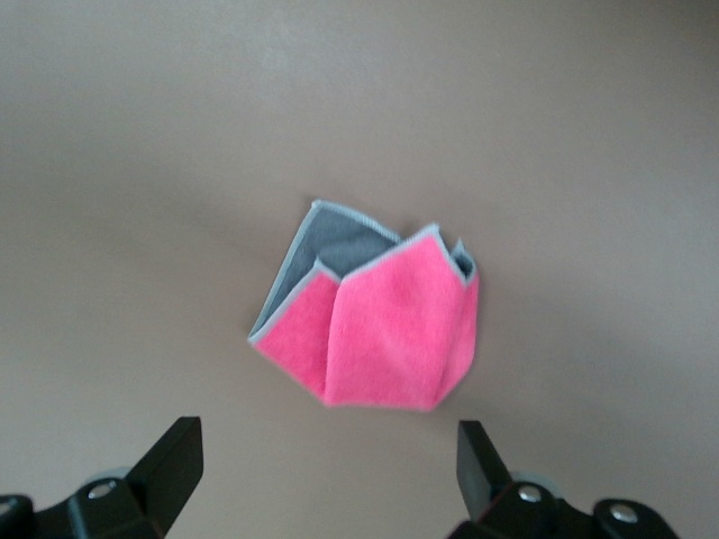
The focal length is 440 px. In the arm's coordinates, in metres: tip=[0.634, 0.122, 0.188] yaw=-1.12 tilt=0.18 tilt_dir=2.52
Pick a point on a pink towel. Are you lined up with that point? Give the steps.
Pink towel: at (367, 319)
Where the gripper would land: (380, 308)
Error right in the picture: about -0.010 m
Error up in the picture: about -0.009 m
Picture right, in the arm's axes = (cos(yaw), sin(yaw)) = (cos(-1.12), sin(-1.12)) = (0.436, -0.900)
Picture up, in the arm's axes = (-sin(yaw), cos(yaw)) = (0.900, 0.436)
Move = error right * picture right + error up * picture up = -0.010 * (0.436, -0.900) + (-0.009) * (0.900, 0.436) = (-0.012, 0.005) m
Target = tip + move = (0.634, 0.122) + (-0.012, 0.005) = (0.622, 0.127) m
Distance to move = sqrt((-0.012)^2 + 0.005^2) = 0.013 m
Lined up (within 0.02 m)? 0.013 < 0.02, so yes
